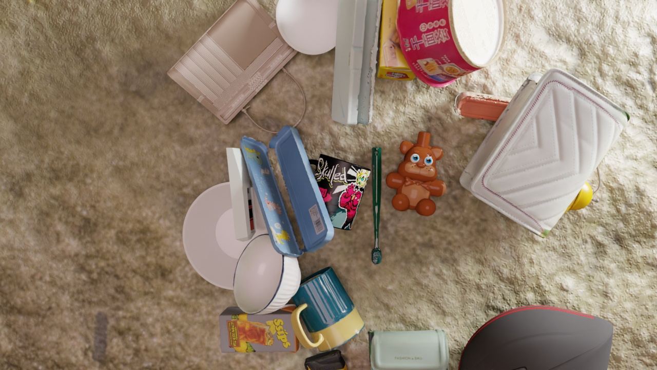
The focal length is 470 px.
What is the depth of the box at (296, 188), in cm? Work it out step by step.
Edges: (273, 137), (312, 251)
True size ≈ 17.9 cm
Size in the image = √((312 − 273)² + (251 − 137)²) = 120 px
Depth = focal length × true size / size in the image = 470 × 17.9 / 120 = 70.1 cm
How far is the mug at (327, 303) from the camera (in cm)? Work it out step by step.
Edges: (303, 279), (340, 345)
True size ≈ 11.7 cm
Size in the image = √((340 − 303)² + (345 − 279)²) = 76 px
Depth = focal length × true size / size in the image = 470 × 11.7 / 76 = 72.4 cm
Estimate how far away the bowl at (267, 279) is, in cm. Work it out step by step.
Edges: (267, 234), (267, 313)
True size ≈ 11.9 cm
Size in the image = 313 − 234 = 79 px
Depth = focal length × true size / size in the image = 470 × 11.9 / 79 = 70.8 cm
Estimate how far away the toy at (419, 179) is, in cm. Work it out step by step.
Edges: (421, 131), (421, 215)
True size ≈ 13.0 cm
Size in the image = 215 − 131 = 84 px
Depth = focal length × true size / size in the image = 470 × 13.0 / 84 = 72.7 cm
